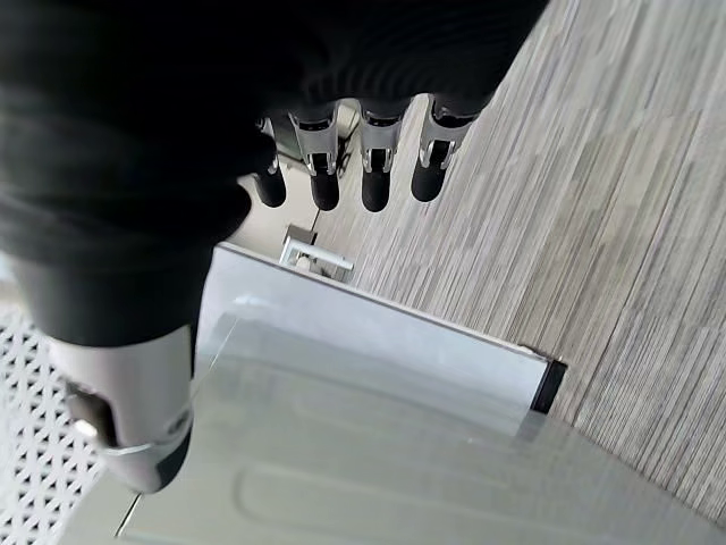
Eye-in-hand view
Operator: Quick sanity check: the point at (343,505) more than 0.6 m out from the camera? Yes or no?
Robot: No
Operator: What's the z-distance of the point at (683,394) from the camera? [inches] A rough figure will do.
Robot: Depth: 24 in.
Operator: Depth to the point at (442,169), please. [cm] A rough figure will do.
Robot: Roughly 16 cm from the viewpoint.
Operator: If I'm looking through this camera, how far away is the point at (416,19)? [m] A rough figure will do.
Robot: I'd say 0.06 m.
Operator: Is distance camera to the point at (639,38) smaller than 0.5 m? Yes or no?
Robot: No
